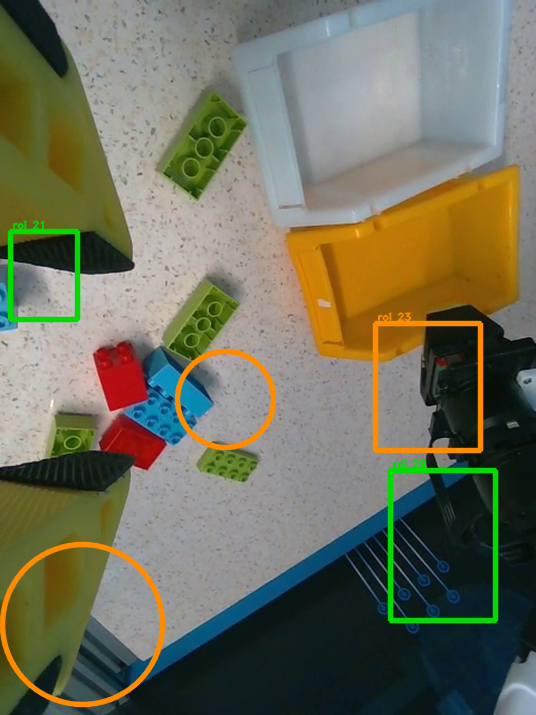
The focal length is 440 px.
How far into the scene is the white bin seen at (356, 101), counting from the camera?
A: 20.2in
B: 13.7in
B: 13.7in
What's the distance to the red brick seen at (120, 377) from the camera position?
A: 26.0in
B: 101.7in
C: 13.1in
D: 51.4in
C: 13.1in
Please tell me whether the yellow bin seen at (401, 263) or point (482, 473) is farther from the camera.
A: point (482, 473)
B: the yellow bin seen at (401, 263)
B: the yellow bin seen at (401, 263)
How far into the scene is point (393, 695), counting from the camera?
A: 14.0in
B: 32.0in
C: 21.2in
C: 21.2in
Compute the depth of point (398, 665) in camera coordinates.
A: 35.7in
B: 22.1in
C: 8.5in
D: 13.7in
B: 22.1in
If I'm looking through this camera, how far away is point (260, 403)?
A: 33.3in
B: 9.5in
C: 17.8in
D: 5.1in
C: 17.8in
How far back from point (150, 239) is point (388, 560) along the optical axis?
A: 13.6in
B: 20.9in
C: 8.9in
A: 13.6in
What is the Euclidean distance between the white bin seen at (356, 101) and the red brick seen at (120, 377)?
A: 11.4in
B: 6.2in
A: 11.4in
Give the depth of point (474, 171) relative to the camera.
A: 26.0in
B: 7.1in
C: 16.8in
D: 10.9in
C: 16.8in
